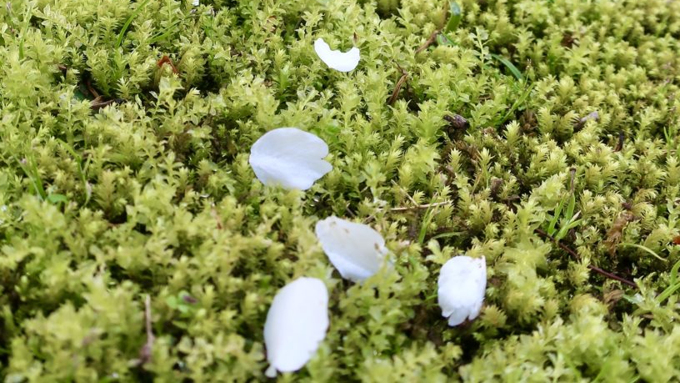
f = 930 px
additional distance point [412, 118] beyond the curled white petal seen at [295, 325]: 0.036 metres.
point [212, 274] camera range: 0.140 metres.
the small stick seen at [589, 265] depth value: 0.161 metres.
